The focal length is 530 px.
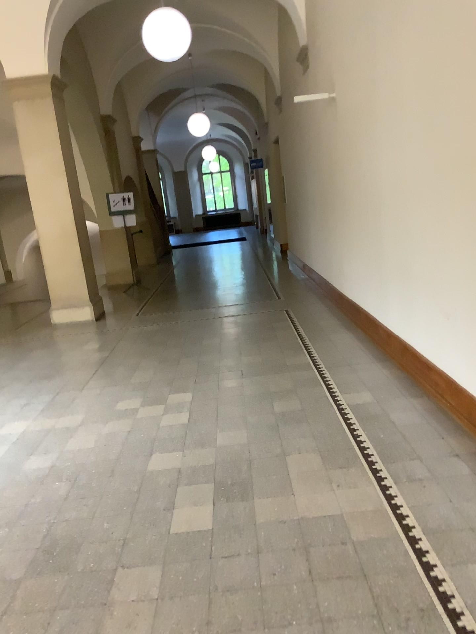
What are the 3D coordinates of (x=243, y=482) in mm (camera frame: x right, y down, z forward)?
(32, 912, 2770)

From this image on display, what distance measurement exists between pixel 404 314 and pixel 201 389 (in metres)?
1.69

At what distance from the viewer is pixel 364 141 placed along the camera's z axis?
4.48 meters

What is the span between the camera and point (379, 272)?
4.48 metres

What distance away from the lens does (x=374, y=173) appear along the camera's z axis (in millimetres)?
4305

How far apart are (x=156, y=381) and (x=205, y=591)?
8.40ft

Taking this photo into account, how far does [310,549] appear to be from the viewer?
7.19ft

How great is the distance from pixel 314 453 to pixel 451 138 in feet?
6.24

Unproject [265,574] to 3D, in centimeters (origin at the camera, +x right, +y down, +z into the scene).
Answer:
(11, 105, 208)

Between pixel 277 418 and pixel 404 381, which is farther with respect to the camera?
pixel 404 381

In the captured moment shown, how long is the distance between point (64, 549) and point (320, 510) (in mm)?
1175

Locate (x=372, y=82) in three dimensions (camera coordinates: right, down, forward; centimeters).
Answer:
(106, -179, 412)

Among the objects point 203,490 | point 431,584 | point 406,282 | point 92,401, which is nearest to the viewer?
point 431,584

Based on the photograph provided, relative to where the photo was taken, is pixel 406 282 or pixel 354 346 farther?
pixel 354 346

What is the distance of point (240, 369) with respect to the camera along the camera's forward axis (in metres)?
4.59

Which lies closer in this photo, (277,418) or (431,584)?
(431,584)

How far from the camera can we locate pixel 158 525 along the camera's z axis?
248 cm

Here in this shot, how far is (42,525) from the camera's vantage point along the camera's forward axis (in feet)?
8.48

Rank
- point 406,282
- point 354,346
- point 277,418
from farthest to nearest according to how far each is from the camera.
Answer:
point 354,346
point 406,282
point 277,418

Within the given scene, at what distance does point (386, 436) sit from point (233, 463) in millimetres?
917

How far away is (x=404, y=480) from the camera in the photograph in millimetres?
2605

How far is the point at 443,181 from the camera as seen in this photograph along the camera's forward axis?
9.96ft

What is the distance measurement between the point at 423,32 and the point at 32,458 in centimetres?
351
